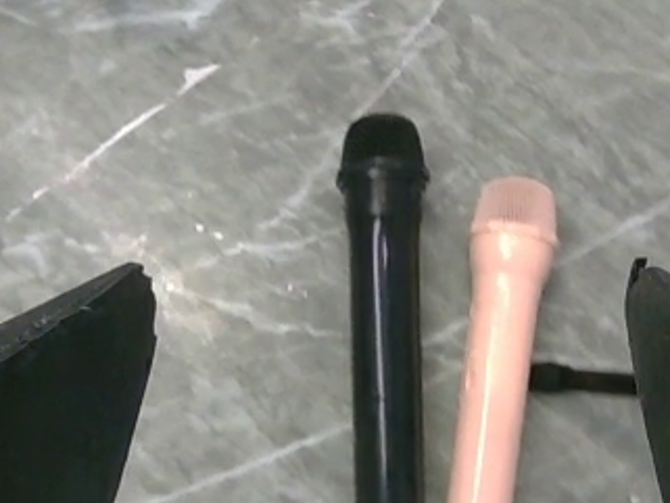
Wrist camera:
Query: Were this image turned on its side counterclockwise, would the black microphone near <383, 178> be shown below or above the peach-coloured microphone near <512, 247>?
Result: Below.
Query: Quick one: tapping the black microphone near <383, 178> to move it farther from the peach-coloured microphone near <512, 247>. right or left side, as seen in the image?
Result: Right.
